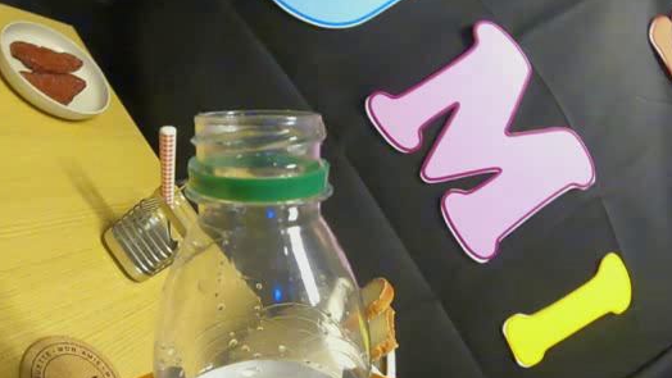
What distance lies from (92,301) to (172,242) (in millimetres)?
110

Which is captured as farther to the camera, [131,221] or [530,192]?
[530,192]

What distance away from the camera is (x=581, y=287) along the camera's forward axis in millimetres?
670

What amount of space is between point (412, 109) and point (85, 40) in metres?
0.633

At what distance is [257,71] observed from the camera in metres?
0.648

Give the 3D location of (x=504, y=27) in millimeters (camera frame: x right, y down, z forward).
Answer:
(292, -307, 619)

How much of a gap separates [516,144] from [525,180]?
68mm

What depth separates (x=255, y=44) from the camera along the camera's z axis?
643 millimetres

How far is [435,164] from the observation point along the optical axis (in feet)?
2.130

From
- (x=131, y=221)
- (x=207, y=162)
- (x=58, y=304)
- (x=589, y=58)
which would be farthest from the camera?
(x=589, y=58)

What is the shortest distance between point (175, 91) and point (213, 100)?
7.6 centimetres

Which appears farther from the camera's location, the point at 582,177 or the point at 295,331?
the point at 582,177

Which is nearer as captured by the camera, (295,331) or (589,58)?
(295,331)

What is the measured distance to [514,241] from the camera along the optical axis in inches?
25.99

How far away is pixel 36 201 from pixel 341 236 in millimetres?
454

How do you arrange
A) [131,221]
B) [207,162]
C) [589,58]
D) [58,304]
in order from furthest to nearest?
[589,58] → [131,221] → [58,304] → [207,162]

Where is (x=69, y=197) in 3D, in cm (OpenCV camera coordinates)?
(-30.2, 1.0, 41.2)

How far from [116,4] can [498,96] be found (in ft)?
2.341

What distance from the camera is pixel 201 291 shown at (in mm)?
91

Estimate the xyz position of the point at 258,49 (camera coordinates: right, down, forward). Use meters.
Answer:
(-0.119, -0.263, 0.643)

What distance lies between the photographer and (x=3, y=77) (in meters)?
0.417

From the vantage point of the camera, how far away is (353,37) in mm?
632

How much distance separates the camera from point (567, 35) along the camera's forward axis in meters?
0.614
